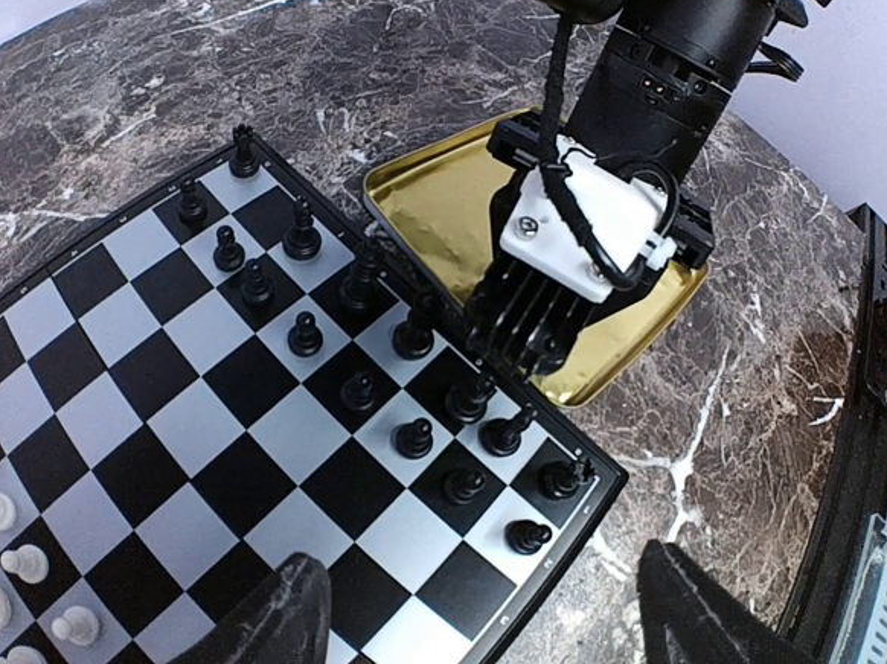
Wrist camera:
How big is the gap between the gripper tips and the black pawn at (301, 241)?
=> That's about 189 mm.
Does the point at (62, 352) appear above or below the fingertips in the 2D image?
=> In the 2D image, the point at (62, 352) is above the fingertips.
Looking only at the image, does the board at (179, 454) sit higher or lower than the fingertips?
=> In the image, the board at (179, 454) appears higher than the fingertips.
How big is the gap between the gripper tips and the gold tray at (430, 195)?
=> That's about 247 mm.
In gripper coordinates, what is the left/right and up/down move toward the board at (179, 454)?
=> Go 122 mm to the left and 44 mm down.
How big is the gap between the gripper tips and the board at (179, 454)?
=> That's about 152 mm.
